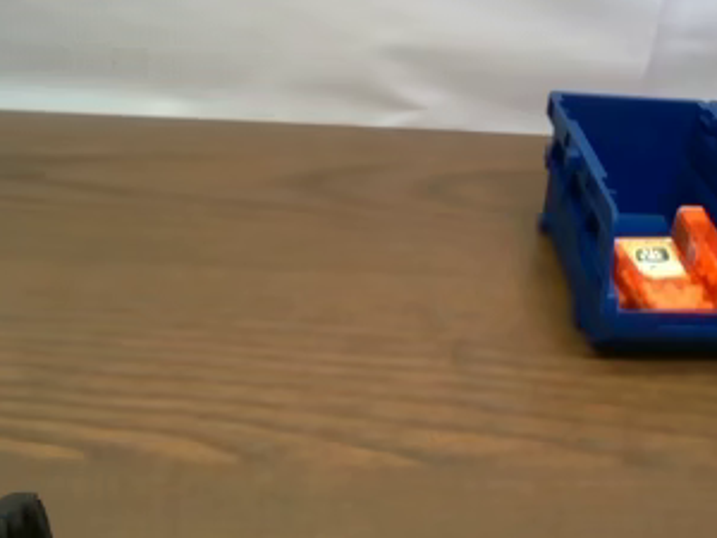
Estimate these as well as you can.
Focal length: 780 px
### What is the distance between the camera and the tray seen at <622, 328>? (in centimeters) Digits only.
35.7

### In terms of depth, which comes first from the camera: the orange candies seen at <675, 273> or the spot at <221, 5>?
orange candies seen at <675, 273>

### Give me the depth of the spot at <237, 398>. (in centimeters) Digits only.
34.8

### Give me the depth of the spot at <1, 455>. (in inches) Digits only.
12.6

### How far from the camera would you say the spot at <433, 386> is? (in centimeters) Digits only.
35.8

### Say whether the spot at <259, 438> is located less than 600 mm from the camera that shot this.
Yes.

